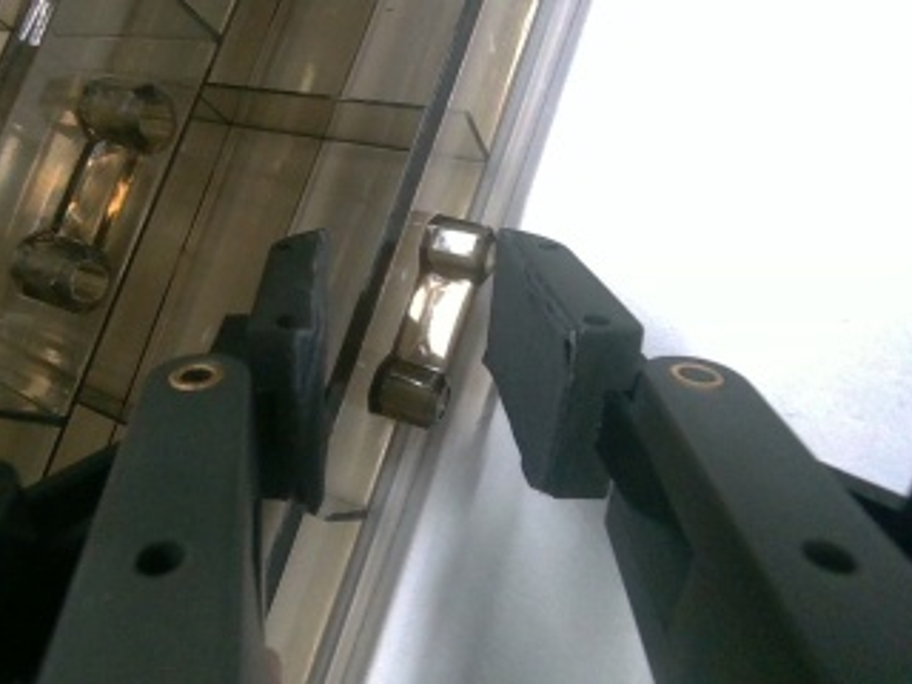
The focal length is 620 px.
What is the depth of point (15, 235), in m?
0.086
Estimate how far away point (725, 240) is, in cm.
10.1
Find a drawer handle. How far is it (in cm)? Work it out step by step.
Pixel: (428, 317)
Endpoints: (399, 421), (463, 223)
Span in the image = sqrt((463 - 399)**2 + (421 - 223)**2) = 208 px
Physical span ~ 3.2 cm
Depth = focal length * physical span / span in the image = 620 * 3.2 / 208 = 9.5 cm
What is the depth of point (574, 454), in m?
0.078
